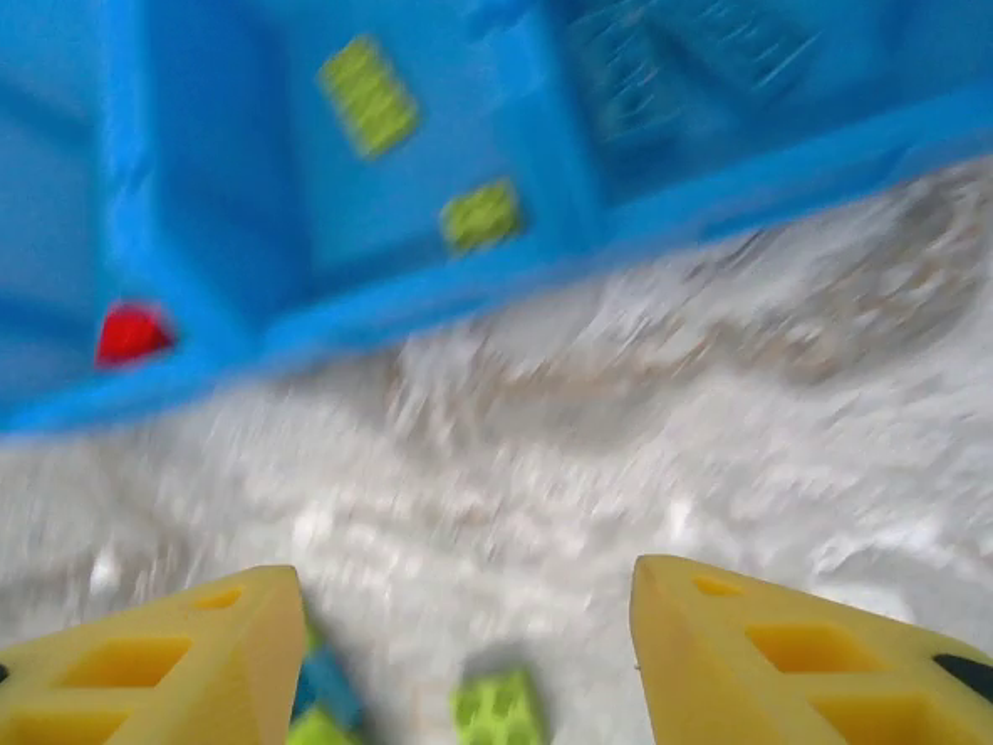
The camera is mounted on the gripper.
<question>Quick sanity check: is the small lime green brick located at (x=495, y=707) closer than 0.1 m to the end effector tips?</question>
<answer>no</answer>
<question>Quick sanity check: is the blue bin located at (x=133, y=140) closer than 0.41 m to the end effector tips?</question>
<answer>yes</answer>
